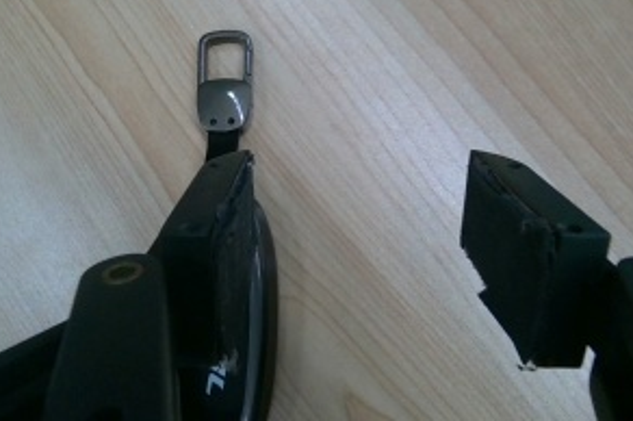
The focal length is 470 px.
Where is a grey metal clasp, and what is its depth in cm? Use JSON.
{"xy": [224, 94], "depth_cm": 17.6}
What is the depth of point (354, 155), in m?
0.182
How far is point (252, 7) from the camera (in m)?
0.194
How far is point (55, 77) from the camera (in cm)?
18.8
